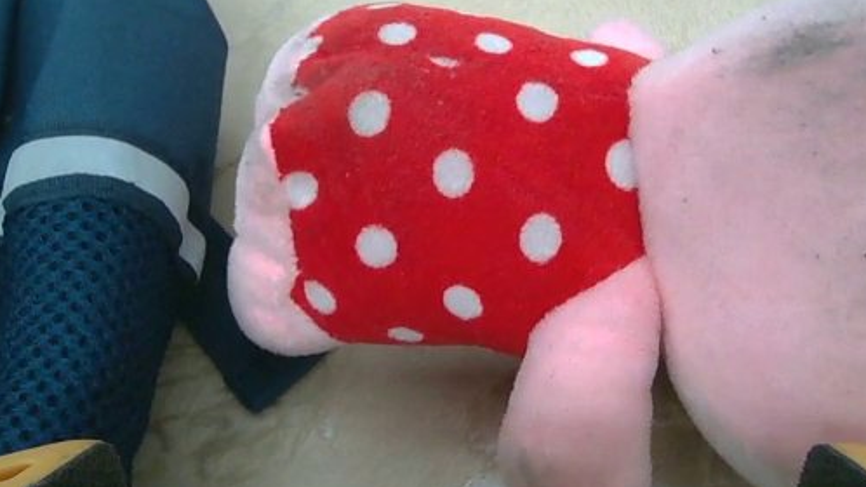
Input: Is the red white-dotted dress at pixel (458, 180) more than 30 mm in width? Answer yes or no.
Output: Yes.
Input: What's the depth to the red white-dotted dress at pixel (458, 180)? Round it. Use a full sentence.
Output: The range from the camera to the red white-dotted dress at pixel (458, 180) is 12 cm.
